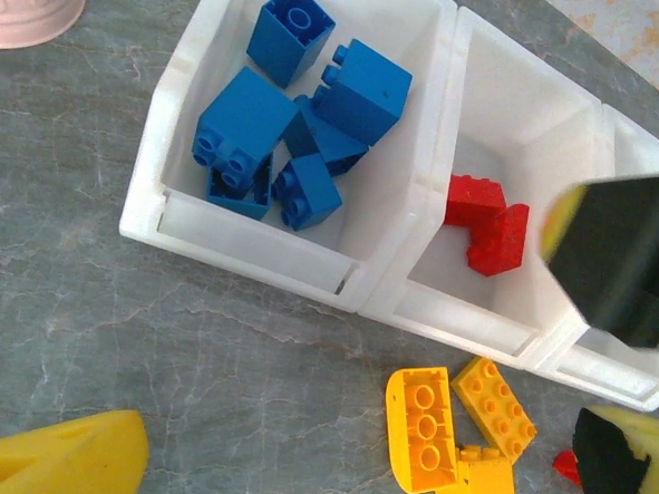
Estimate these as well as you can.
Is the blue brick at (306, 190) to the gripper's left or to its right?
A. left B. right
A. left
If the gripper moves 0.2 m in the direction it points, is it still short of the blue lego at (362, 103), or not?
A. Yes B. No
B. No
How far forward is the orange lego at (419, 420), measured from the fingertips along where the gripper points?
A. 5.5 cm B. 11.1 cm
B. 11.1 cm
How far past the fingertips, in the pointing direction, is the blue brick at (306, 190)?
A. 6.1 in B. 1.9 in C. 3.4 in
A. 6.1 in
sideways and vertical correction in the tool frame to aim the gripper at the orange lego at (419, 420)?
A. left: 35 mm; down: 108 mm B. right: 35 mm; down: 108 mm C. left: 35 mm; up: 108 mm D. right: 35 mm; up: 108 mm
B. right: 35 mm; down: 108 mm
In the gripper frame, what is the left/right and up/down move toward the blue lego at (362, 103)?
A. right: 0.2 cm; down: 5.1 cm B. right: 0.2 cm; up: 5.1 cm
B. right: 0.2 cm; up: 5.1 cm
